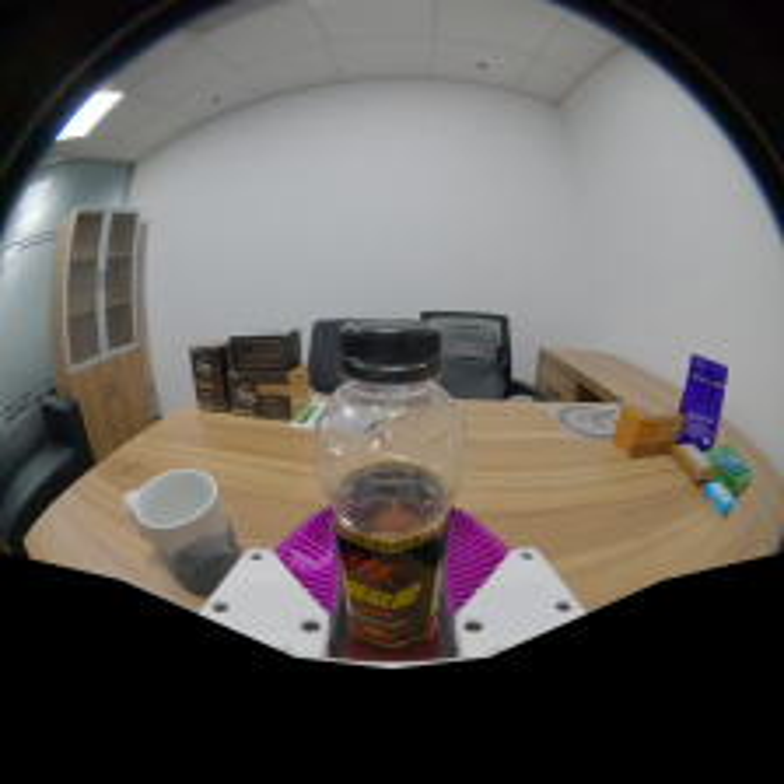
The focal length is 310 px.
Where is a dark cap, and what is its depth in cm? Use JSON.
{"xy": [397, 348], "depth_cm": 9.2}
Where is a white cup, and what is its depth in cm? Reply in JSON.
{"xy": [180, 512], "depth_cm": 23.3}
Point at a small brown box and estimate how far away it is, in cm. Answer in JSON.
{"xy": [208, 362], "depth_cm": 56.5}
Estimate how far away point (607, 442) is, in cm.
46.8
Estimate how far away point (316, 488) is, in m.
0.375
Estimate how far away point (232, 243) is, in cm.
160.5
